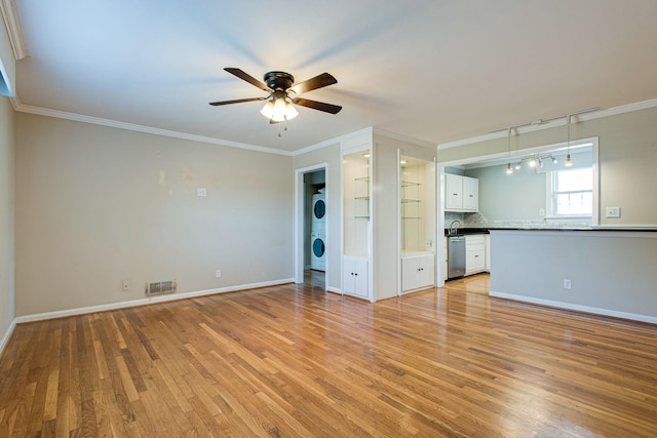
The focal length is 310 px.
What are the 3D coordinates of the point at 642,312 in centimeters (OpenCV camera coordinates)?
(359, 107, 357)

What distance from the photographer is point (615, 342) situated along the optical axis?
2.99 metres

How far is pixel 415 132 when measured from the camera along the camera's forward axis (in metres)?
4.77

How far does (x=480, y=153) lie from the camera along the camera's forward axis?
498cm

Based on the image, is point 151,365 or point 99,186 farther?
point 99,186

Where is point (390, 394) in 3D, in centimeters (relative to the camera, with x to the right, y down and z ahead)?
(42, 118, 210)

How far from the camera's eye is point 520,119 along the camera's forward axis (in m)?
4.12

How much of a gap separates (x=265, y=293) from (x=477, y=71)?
4168 millimetres

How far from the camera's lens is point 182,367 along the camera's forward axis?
252 centimetres

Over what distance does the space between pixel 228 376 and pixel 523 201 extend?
681 centimetres

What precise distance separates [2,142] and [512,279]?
6235mm

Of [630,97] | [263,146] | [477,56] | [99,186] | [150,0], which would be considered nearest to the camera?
[150,0]

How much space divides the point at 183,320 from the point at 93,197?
2.01m

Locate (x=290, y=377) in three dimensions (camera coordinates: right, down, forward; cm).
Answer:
(-29, 119, 234)

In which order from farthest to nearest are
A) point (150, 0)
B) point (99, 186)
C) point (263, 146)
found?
point (263, 146) > point (99, 186) > point (150, 0)

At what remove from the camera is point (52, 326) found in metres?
3.51

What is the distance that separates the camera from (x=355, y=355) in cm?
272

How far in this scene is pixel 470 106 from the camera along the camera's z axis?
11.9 ft

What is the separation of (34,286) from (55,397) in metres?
2.33

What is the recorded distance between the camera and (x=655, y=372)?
7.85 ft

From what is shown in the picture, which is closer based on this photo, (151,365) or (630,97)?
(151,365)

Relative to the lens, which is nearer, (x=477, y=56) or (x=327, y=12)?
(x=327, y=12)

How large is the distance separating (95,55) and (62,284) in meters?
2.87
